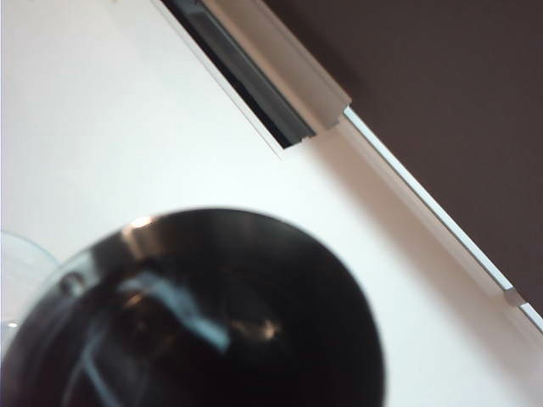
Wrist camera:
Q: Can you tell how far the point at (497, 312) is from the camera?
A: ~0.468 metres
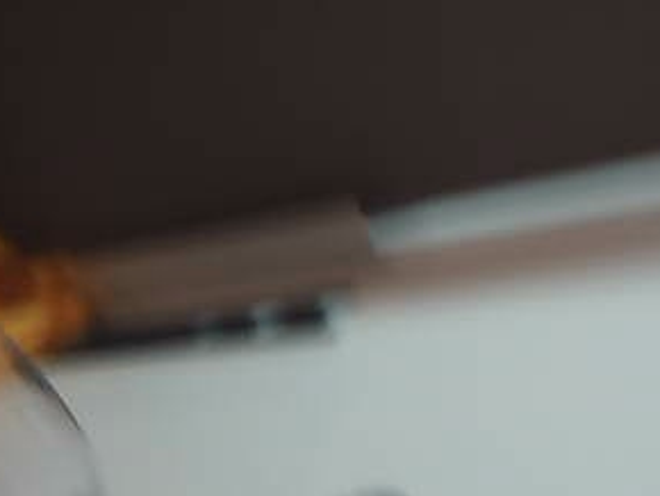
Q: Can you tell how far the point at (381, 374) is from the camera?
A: ~0.723 metres
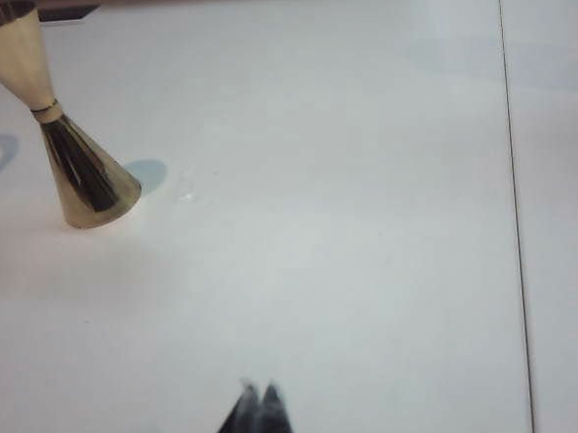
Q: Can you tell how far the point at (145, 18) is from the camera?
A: ~0.550 metres
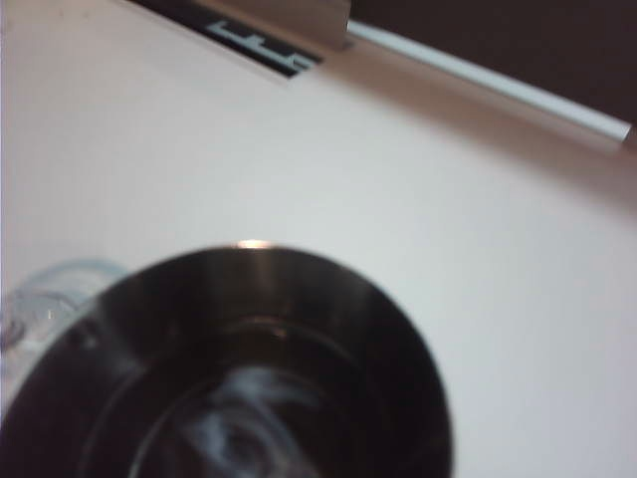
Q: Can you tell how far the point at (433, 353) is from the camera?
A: ~0.267 metres
